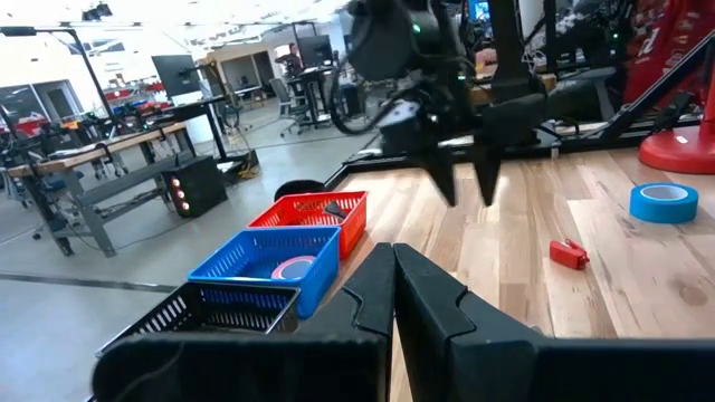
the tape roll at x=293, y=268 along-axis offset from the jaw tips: 11.5 inches
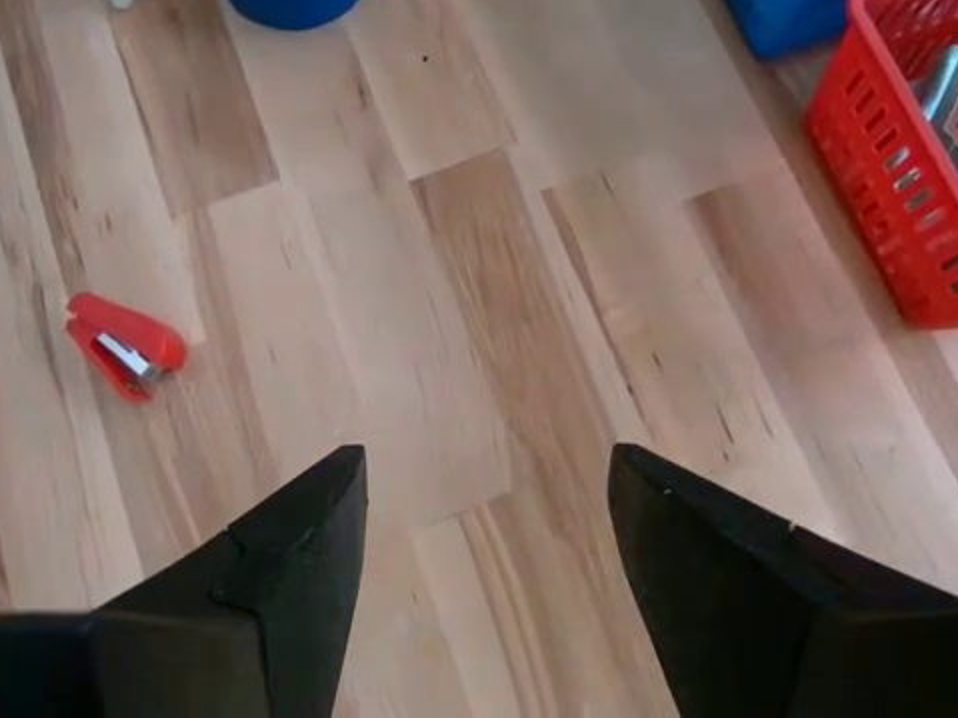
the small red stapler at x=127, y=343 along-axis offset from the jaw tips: 4.3 inches
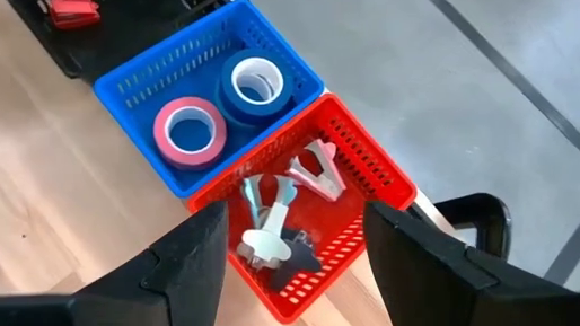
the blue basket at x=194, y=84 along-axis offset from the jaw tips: 9.8 inches
